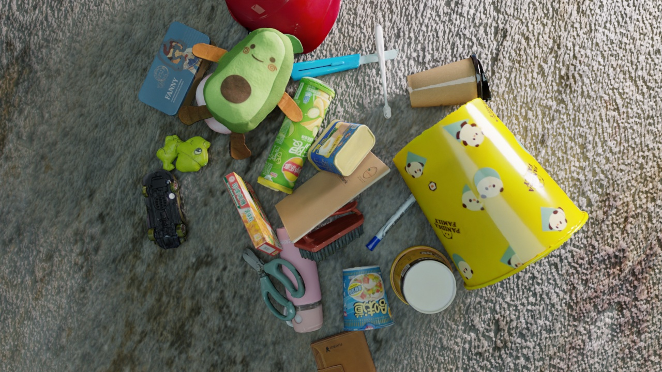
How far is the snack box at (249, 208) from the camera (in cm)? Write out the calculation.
Edges: (230, 172), (273, 256)
Physical size parallel to the image plane ~ 17.2 cm
Size in the image = sqrt((273 - 230)**2 + (256 - 172)**2) = 94 px
Focal length ~ 470 px
Depth = focal length * physical size / size in the image = 470 * 17.2 / 94 = 86.0 cm
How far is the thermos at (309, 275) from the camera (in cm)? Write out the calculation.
Edges: (284, 228), (296, 332)
Physical size parallel to the image plane ~ 20.0 cm
Size in the image = sqrt((296 - 284)**2 + (332 - 228)**2) = 105 px
Depth = focal length * physical size / size in the image = 470 * 20.0 / 105 = 89.5 cm
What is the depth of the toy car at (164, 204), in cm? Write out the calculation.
Edges: (159, 169), (169, 248)
Physical size parallel to the image plane ~ 15.7 cm
Size in the image = sqrt((169 - 159)**2 + (248 - 169)**2) = 80 px
Depth = focal length * physical size / size in the image = 470 * 15.7 / 80 = 92.2 cm
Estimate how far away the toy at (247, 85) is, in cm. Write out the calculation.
Edges: (249, 33), (249, 157)
Physical size parallel to the image plane ~ 22.0 cm
Size in the image = 157 - 33 = 124 px
Depth = focal length * physical size / size in the image = 470 * 22.0 / 124 = 83.4 cm
